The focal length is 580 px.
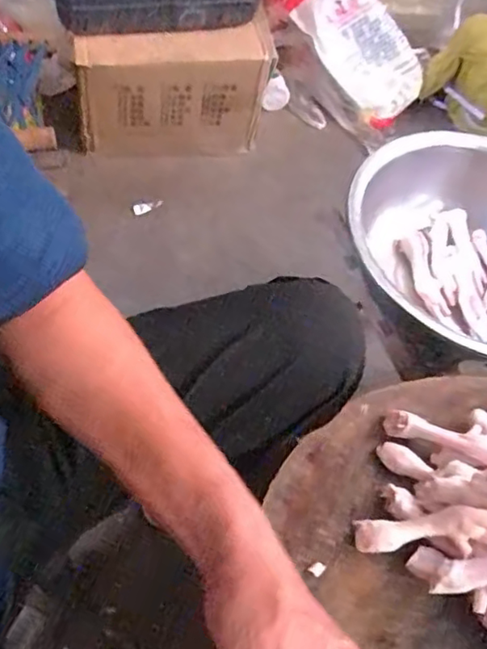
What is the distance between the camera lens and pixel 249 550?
0.301m

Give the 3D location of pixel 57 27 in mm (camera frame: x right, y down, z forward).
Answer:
(-384, -613, 1160)

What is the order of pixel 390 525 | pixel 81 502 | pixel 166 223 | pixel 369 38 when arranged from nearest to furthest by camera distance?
pixel 81 502, pixel 390 525, pixel 166 223, pixel 369 38

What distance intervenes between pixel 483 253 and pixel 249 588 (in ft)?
2.019

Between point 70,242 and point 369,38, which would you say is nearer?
point 70,242

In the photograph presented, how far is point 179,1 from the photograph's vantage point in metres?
0.906

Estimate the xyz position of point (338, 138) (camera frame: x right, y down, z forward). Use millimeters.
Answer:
(189, -376, 1188)

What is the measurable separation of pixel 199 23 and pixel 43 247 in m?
0.752

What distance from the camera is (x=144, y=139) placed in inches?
40.78

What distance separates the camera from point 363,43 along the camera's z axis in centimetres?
116.4

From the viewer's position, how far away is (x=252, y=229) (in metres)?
1.020

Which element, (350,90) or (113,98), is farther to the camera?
(350,90)

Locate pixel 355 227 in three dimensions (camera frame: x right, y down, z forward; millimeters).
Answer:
(123, -109, 662)

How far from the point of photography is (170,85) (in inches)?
38.45

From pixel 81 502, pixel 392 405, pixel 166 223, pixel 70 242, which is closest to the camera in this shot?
pixel 70 242

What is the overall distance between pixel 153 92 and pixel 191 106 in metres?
0.070

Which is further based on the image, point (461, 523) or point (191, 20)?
point (191, 20)

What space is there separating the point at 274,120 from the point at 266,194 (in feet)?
0.872

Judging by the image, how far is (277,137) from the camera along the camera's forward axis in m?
1.202

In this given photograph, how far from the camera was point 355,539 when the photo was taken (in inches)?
19.48

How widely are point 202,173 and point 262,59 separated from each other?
223 mm

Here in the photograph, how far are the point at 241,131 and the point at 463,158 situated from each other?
0.440 metres

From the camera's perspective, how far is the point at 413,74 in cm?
120.4
